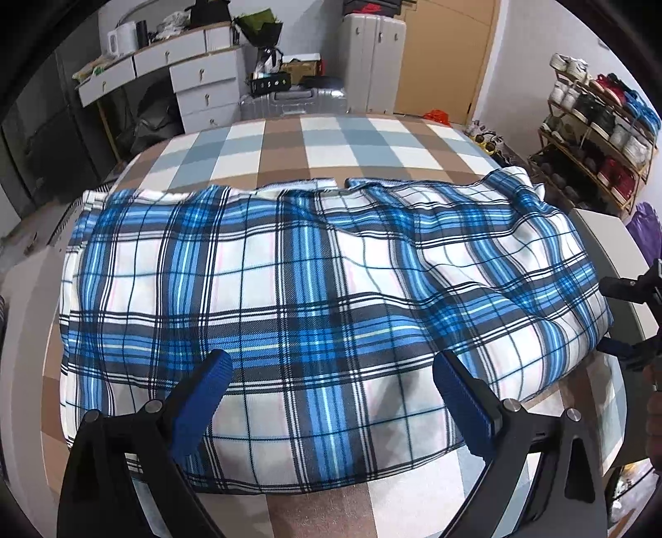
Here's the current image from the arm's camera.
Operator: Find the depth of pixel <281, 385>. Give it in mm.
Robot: approximately 128 millimeters
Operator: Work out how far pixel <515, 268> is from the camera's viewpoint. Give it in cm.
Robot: approximately 18.3 centimeters
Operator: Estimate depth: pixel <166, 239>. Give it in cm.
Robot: approximately 15.4 centimeters
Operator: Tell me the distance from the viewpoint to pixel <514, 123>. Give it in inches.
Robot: approximately 52.8 inches
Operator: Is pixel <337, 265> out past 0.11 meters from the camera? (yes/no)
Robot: yes
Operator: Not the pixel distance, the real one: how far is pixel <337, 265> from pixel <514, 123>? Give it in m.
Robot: approximately 2.308 meters
